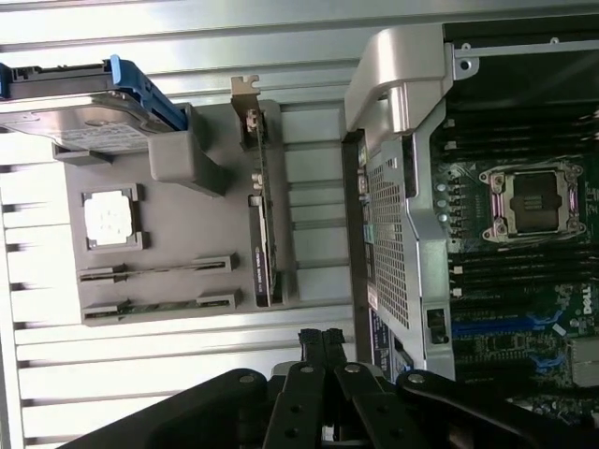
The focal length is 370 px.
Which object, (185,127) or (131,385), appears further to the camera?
(131,385)

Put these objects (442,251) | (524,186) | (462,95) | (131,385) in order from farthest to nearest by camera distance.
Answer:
(131,385)
(524,186)
(462,95)
(442,251)

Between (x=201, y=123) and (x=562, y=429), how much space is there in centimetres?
34.4

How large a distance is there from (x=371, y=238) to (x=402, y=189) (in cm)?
11.1

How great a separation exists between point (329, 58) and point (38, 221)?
0.338 m

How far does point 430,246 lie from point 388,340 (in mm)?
184

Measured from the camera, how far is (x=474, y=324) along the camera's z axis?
13.97 inches

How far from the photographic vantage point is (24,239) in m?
0.371

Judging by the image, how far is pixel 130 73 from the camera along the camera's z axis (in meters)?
0.212

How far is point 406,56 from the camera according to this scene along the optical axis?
0.202m

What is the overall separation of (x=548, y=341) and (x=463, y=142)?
214 mm

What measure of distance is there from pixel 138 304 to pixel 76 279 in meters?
0.066

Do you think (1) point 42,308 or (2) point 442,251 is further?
(1) point 42,308

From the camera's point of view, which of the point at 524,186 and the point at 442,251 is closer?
the point at 442,251

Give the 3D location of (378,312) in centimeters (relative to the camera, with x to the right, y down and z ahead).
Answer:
(6.9, 7.3, 31.9)

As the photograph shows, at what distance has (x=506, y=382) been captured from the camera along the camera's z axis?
1.169ft

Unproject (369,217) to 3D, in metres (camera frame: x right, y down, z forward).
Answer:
(0.062, -0.010, 0.326)

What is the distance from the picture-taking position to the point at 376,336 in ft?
1.172

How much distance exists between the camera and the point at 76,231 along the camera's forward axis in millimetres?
362

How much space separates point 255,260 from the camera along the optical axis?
11.51 inches

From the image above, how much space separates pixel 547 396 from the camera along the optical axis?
35.9 centimetres

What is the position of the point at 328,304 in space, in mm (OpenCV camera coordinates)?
(31, 76, 373)

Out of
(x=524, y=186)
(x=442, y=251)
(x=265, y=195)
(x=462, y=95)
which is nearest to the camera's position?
(x=442, y=251)
